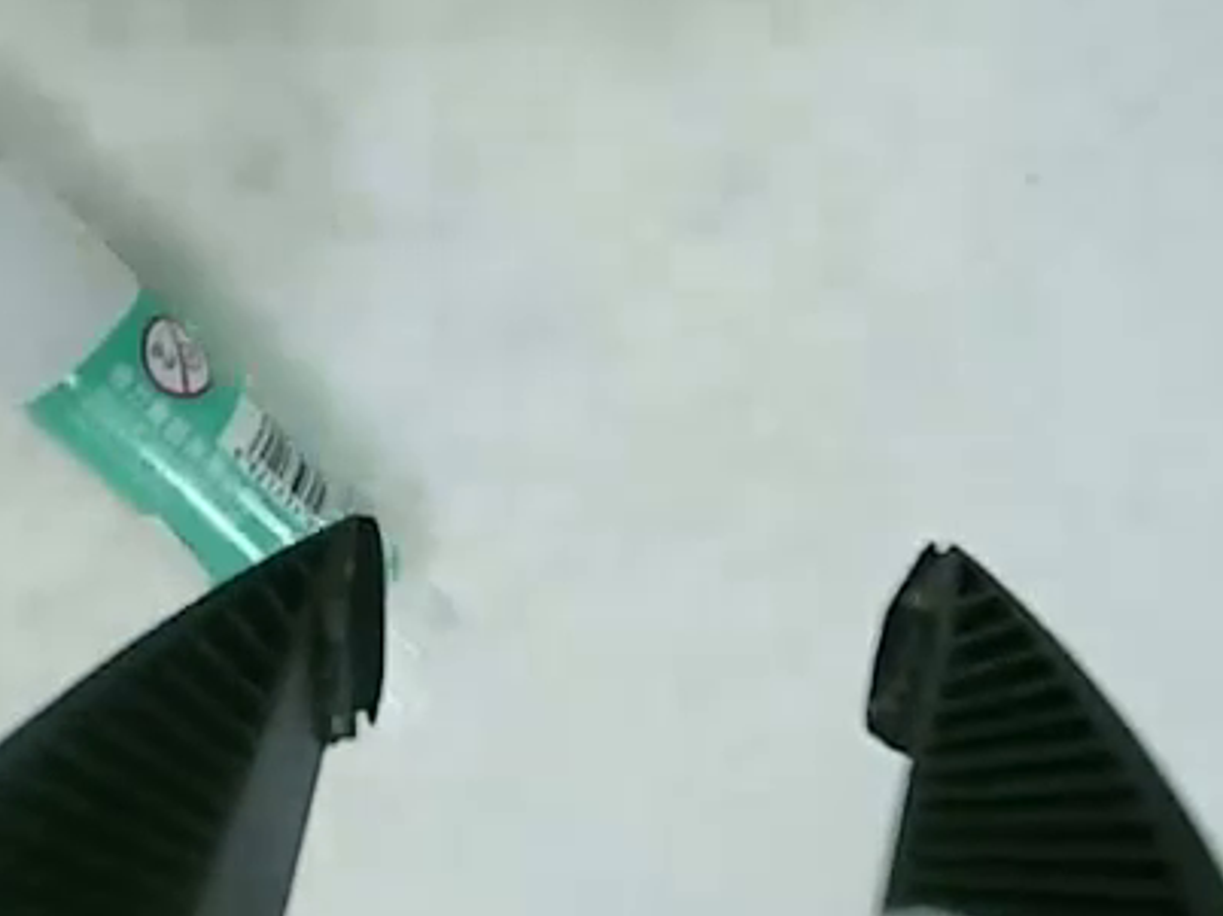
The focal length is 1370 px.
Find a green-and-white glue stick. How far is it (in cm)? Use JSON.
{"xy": [53, 314], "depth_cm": 15.2}
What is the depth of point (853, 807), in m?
0.226
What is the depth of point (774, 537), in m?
0.204
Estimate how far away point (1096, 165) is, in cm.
19.7
